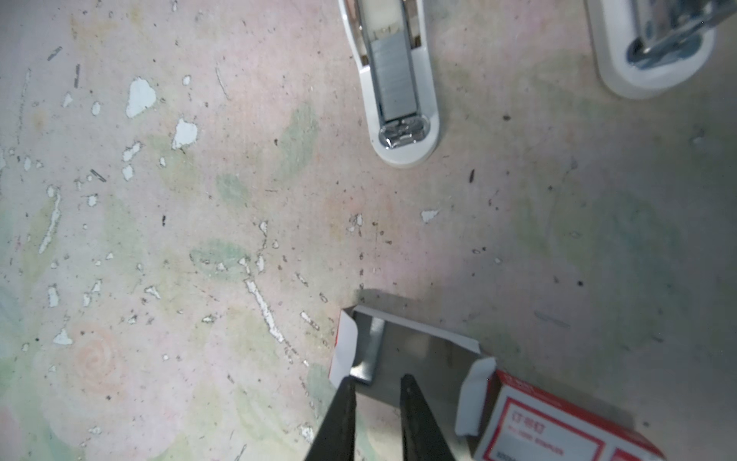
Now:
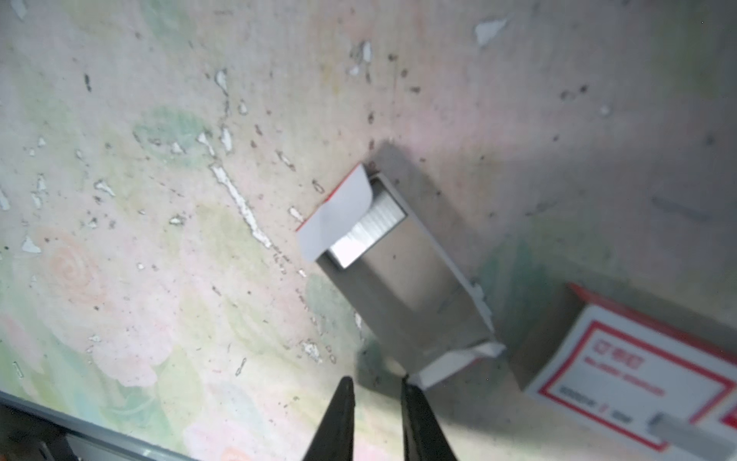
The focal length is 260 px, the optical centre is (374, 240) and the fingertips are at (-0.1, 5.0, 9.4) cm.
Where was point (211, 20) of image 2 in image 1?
[262, 193]
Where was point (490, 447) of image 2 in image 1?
out of view
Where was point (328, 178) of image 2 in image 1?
[331, 292]
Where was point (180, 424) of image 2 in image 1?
out of view
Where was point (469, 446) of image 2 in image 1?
out of view
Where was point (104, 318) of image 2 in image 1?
[114, 408]
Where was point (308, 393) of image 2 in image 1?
out of view
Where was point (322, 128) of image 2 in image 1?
[329, 260]
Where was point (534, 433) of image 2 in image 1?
out of view
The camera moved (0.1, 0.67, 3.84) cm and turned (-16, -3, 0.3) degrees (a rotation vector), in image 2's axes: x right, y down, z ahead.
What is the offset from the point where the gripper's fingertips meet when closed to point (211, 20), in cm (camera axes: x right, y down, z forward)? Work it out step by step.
Same point in image 1: (262, 193)
Lens distortion: small, but non-square pixels can throw off triangulation
Depth by eye ~ 7.6 cm
Right of the camera ~ -4.8 cm
Down from the camera ~ -6.1 cm
From the fingertips = (right, down, depth) - fingertips = (-4.8, -6.1, 7.6) - (-0.1, 5.0, 9.4) = (-4.7, -11.1, -1.8) cm
Is that point where the fingertips would close? no
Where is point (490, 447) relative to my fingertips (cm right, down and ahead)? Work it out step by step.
Same point in image 1: out of view, so can't triangulate
Depth by eye ~ 9.4 cm
Right of the camera ~ 4.2 cm
Down from the camera ~ 7.0 cm
From the fingertips = (right, down, depth) - fingertips = (4.2, 7.0, 9.4) - (-0.1, 5.0, 9.4) = (4.3, 2.0, 0.0) cm
Is that point where the fingertips would close? maybe
